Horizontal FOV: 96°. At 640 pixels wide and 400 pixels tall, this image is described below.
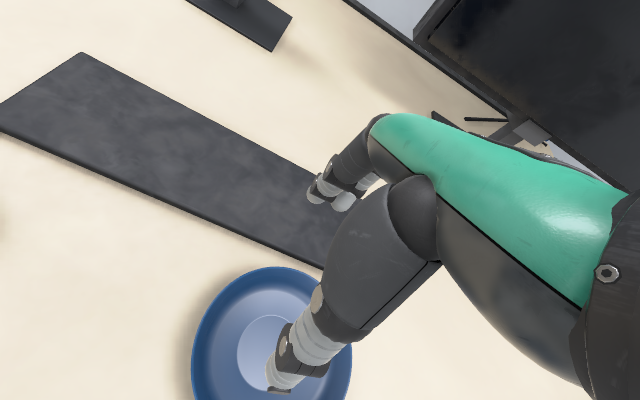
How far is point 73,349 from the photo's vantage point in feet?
1.06

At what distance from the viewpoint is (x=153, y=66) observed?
0.56 m

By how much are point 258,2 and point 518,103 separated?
76.8 centimetres

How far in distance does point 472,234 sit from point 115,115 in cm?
54.8

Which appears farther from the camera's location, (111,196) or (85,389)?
(111,196)

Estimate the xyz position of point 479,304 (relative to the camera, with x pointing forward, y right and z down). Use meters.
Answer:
(0.076, 0.042, 0.028)

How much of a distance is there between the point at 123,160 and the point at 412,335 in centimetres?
57.6

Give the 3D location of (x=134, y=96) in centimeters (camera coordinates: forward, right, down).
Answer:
(49.0, -31.5, -17.6)

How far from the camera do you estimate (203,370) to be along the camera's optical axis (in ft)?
1.15

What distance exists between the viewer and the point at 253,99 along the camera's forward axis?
2.117ft

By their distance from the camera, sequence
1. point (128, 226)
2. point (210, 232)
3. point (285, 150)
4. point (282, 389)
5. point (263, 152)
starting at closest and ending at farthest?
point (282, 389)
point (128, 226)
point (210, 232)
point (263, 152)
point (285, 150)

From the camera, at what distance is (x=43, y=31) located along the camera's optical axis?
1.600 feet

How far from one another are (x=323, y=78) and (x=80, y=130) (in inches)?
23.07

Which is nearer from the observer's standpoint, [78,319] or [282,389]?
[282,389]

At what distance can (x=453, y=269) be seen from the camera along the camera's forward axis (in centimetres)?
8.2

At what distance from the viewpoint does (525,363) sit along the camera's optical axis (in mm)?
652

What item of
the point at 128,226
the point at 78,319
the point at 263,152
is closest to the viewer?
the point at 78,319

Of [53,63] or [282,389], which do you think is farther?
[53,63]

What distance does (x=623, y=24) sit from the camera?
58.5 cm

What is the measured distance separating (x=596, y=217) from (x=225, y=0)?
920 millimetres

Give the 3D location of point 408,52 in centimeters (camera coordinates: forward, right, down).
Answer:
(120.3, 36.9, -61.5)

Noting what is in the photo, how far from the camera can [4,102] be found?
1.290ft

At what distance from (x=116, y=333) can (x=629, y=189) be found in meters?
1.34
